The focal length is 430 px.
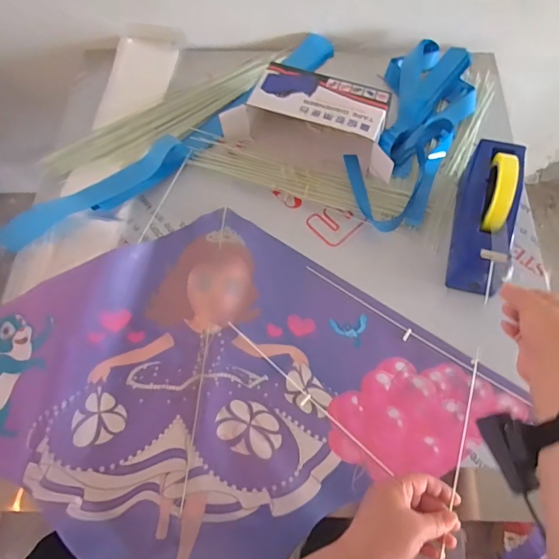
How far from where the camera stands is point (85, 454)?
549 millimetres

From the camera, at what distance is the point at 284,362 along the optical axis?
580mm

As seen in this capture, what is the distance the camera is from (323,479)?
518 millimetres

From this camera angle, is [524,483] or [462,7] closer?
[524,483]

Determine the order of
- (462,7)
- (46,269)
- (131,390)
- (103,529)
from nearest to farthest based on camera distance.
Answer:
(103,529)
(131,390)
(46,269)
(462,7)

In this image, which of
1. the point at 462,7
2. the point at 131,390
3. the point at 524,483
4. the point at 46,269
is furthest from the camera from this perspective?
the point at 462,7

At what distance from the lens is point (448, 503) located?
423 mm

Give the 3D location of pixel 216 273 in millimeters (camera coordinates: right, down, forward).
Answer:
(-91, -8, 647)

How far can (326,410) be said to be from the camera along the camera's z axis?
1.817ft

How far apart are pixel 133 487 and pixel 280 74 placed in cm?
63.6

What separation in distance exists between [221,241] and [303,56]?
40.0 centimetres

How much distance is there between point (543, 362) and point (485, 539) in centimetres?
65.4

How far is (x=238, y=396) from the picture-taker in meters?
0.568

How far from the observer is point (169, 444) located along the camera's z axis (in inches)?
21.62

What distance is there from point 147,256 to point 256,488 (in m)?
0.356

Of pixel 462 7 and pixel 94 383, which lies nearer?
pixel 94 383

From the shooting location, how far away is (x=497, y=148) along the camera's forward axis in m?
0.590

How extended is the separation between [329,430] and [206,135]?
20.15 inches

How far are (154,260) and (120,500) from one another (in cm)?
31.7

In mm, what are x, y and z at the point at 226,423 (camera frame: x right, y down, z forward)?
(-67, 183, 553)

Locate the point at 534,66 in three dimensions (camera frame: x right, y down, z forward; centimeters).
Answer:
(50.4, -42.0, 83.3)

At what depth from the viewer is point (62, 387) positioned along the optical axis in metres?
0.571

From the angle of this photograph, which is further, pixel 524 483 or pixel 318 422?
pixel 318 422
